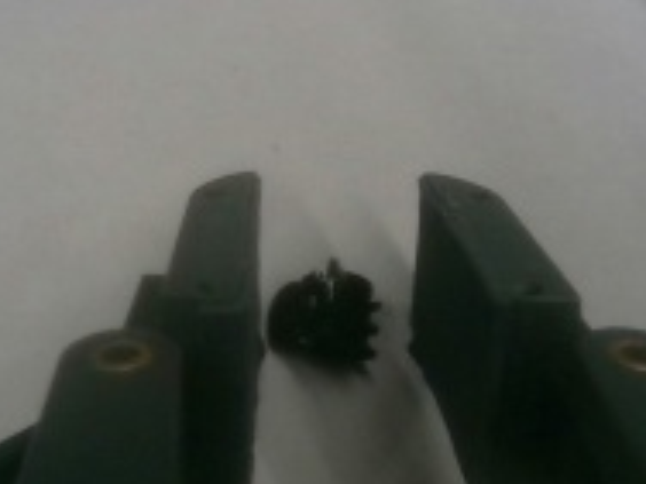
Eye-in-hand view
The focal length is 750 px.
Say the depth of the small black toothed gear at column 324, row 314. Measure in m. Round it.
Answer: around 0.11 meters
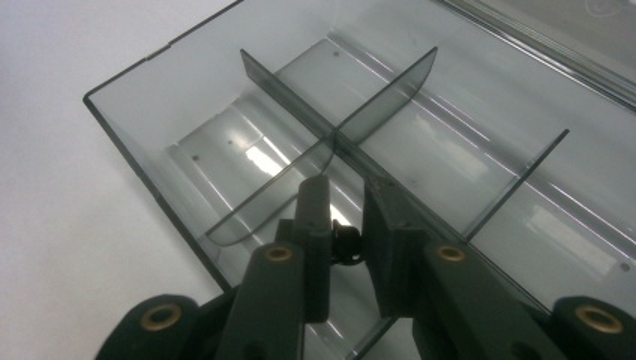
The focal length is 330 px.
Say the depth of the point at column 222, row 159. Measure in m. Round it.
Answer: around 0.15 meters
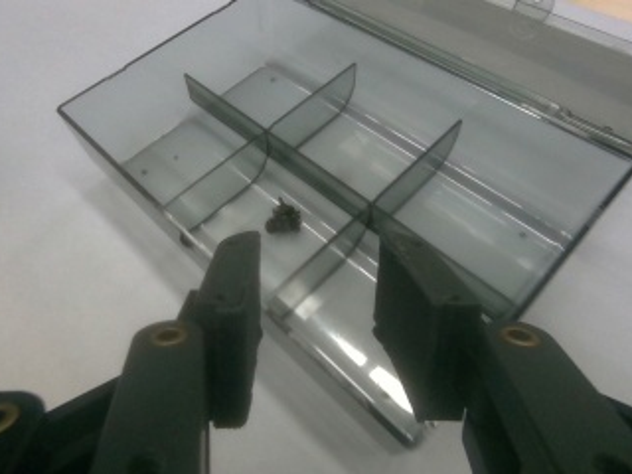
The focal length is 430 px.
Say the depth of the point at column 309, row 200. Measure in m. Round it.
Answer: around 0.20 meters
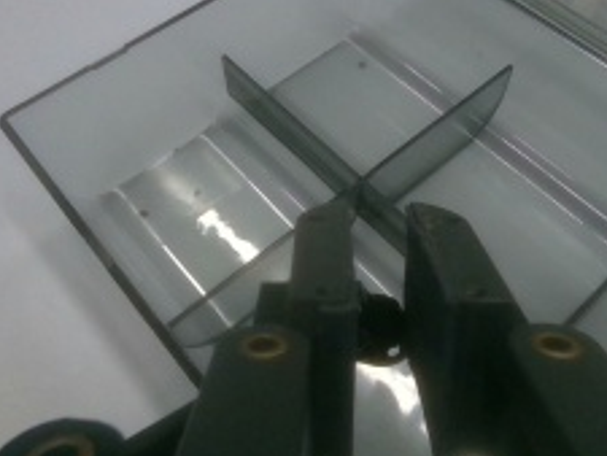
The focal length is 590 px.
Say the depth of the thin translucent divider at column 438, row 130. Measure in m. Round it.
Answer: around 0.16 meters
